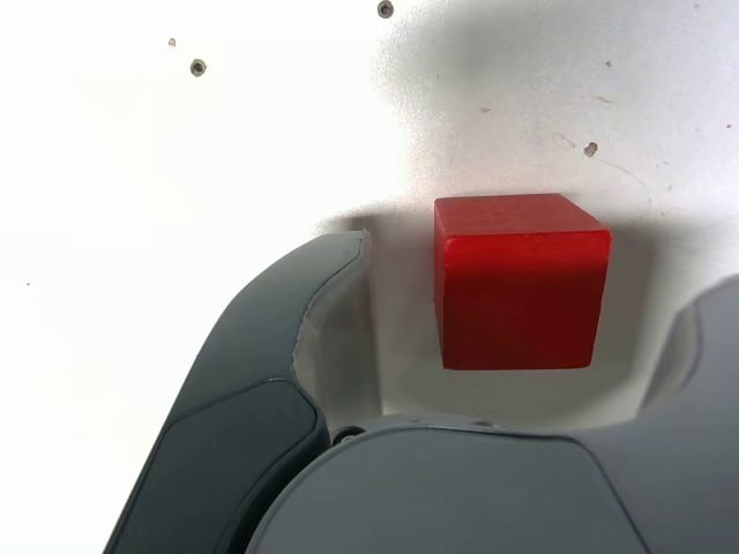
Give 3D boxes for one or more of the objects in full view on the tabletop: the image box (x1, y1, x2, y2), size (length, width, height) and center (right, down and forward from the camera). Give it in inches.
1. red cube: [434, 194, 611, 369]; [1.6, 1.6, 1.5]; [1.6, 0.0, 5.3] in

